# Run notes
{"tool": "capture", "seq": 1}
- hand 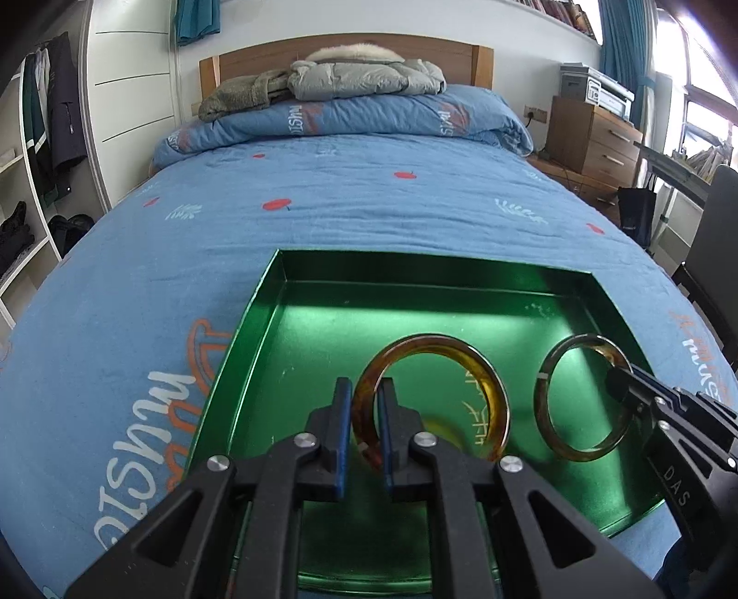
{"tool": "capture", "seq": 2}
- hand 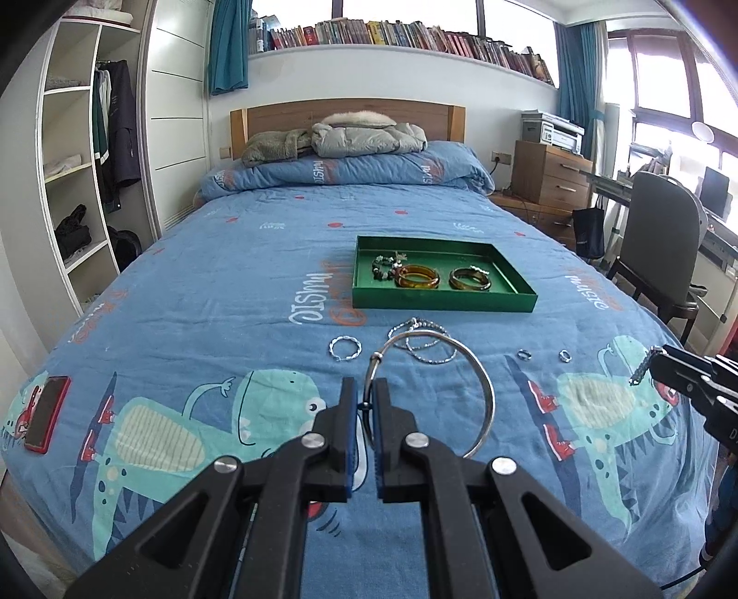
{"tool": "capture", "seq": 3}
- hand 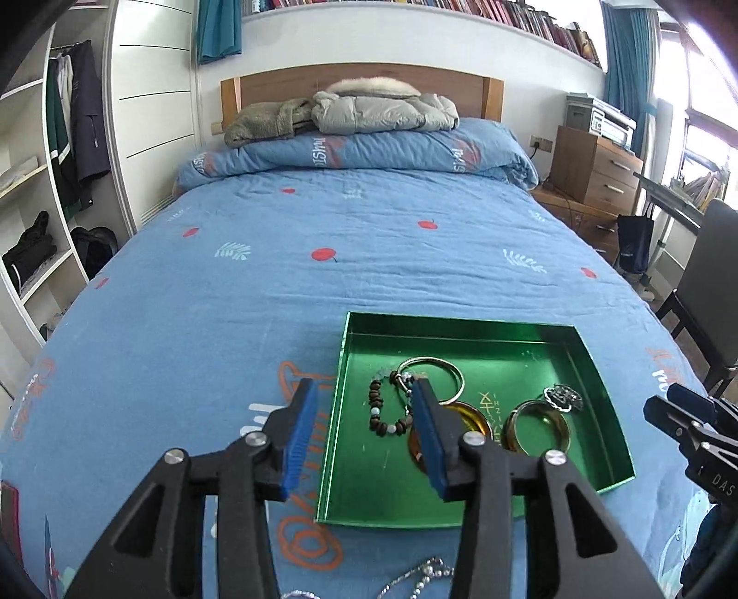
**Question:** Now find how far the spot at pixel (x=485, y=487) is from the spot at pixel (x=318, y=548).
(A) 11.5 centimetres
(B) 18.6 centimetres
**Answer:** B

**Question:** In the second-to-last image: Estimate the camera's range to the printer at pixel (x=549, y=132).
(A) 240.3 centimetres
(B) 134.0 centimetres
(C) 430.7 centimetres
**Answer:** B

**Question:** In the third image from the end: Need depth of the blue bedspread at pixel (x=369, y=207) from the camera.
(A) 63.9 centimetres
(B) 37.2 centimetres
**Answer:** B

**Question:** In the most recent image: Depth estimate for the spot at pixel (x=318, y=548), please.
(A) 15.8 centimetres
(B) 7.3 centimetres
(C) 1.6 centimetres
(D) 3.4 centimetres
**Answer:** A

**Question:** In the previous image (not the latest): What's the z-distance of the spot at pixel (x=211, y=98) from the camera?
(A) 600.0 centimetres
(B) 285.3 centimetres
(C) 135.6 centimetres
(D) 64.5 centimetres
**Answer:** C

